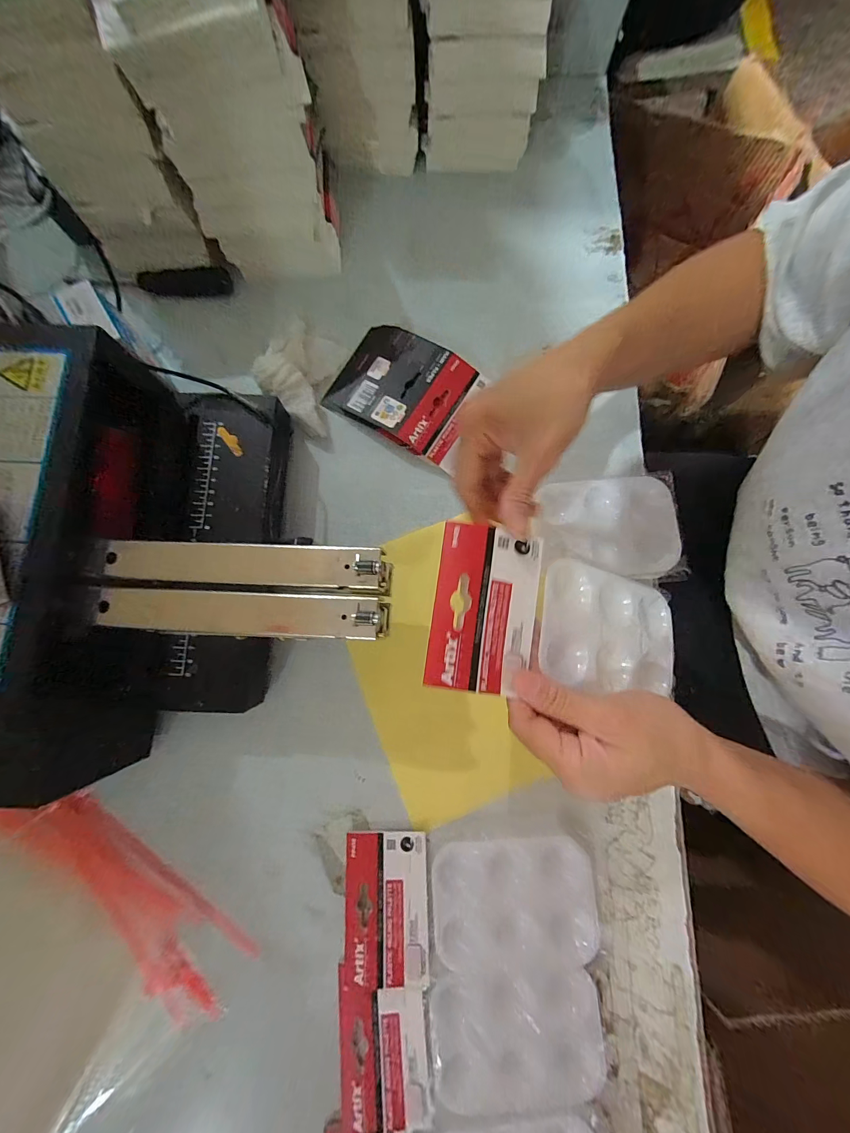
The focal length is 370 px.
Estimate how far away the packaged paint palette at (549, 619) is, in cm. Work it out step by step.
Edges: (431, 619), (672, 619)
Real size ≈ 16.0 cm
Size in pixels = 672 - 431 = 241 px
Depth = focal length * real size / size in pixels = 370 * 16.0 / 241 = 24.6 cm
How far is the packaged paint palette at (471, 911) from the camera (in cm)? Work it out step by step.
Edges: (344, 911), (597, 911)
Real size ≈ 19.9 cm
Size in pixels = 597 - 344 = 253 px
Depth = focal length * real size / size in pixels = 370 * 19.9 / 253 = 29.1 cm
